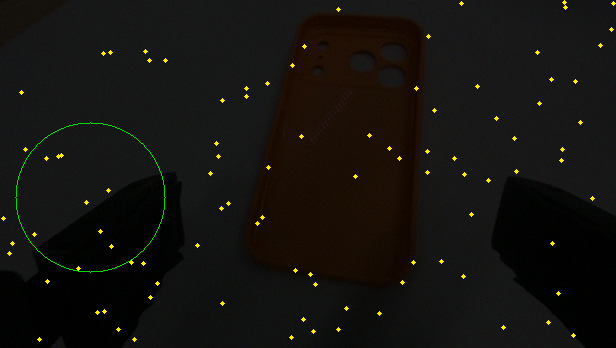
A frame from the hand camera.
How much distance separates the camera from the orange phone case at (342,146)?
16.6 cm
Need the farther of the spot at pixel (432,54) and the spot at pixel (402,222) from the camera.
The spot at pixel (432,54)
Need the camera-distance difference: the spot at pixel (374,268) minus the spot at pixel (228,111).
-4.5 cm
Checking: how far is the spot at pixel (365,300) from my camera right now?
13.5 cm
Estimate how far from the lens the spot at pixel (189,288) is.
14.3 cm
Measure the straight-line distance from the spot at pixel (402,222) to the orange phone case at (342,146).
5.0 cm
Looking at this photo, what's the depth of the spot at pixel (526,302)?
12.9 cm
